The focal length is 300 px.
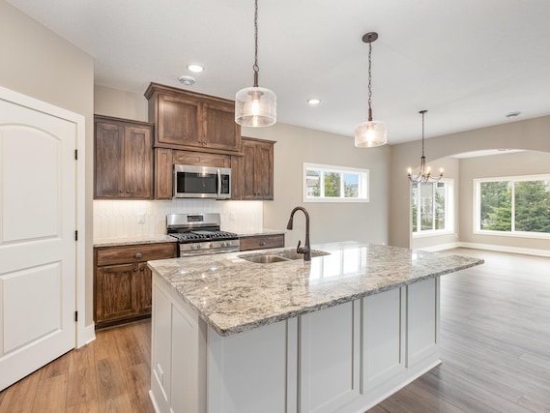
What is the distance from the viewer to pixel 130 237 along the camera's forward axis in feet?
11.7

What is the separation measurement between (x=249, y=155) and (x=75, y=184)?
2349 mm

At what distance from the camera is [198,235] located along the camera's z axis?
12.1 ft

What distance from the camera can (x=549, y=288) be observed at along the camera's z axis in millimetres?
4780

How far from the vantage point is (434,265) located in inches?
80.6

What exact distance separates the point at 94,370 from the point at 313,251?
6.62ft

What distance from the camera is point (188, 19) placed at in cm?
231

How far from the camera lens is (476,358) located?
103 inches

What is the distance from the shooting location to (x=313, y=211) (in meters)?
5.75

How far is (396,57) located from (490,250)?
801cm

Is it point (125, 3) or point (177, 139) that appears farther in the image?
point (177, 139)

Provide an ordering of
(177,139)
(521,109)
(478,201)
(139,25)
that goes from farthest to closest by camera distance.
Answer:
(478,201)
(521,109)
(177,139)
(139,25)

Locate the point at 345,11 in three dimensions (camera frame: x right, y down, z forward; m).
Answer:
(0.52, -1.46, 2.23)

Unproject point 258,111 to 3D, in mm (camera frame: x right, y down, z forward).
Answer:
(-109, -615, 1917)

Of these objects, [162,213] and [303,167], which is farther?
[303,167]

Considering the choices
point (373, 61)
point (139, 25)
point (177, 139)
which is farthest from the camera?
point (177, 139)

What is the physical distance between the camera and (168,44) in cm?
264

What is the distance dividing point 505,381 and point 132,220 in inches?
158

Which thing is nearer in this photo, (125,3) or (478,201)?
(125,3)

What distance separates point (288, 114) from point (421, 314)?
3522 mm

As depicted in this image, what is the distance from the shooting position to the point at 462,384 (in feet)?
7.37

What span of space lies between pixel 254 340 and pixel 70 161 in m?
2.33

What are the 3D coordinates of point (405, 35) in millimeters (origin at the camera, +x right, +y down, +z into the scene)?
(1111, -1462, 2559)
